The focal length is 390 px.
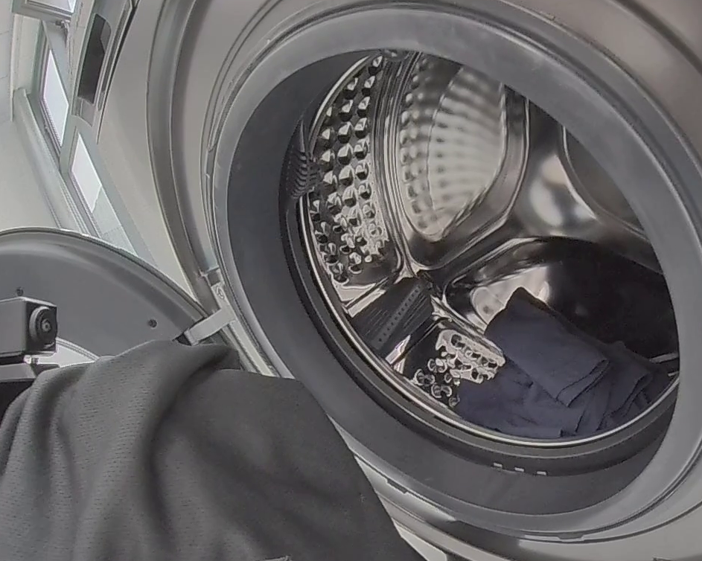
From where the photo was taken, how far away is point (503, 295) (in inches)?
19.39

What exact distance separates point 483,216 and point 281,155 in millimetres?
281

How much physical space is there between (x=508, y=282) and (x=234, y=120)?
0.39 meters

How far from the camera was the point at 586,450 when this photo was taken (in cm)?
21.8

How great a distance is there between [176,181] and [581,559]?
402 mm

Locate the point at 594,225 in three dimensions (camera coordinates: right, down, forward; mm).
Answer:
(241, -67, 348)

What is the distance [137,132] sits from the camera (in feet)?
0.96

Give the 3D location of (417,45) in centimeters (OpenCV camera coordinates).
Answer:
(1.8, -7.8, 12.0)

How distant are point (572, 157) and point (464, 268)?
223mm

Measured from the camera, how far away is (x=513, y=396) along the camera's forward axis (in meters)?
0.33

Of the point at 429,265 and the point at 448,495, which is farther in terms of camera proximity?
the point at 429,265

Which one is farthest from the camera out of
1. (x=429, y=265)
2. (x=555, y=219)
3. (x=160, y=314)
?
(x=429, y=265)

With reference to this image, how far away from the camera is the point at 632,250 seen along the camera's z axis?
32.8cm

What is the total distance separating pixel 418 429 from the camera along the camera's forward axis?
1.085ft

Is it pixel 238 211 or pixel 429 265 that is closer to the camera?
pixel 238 211

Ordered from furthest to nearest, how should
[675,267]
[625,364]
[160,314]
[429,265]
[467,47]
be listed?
[429,265], [160,314], [625,364], [467,47], [675,267]

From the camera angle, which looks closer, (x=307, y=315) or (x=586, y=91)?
(x=586, y=91)

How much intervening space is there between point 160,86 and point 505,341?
0.35 m

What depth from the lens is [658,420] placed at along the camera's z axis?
0.541ft

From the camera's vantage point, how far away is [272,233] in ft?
1.00

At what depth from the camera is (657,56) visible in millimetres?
78

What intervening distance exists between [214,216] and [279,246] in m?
0.06

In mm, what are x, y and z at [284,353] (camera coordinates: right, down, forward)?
(-56, 59, 323)
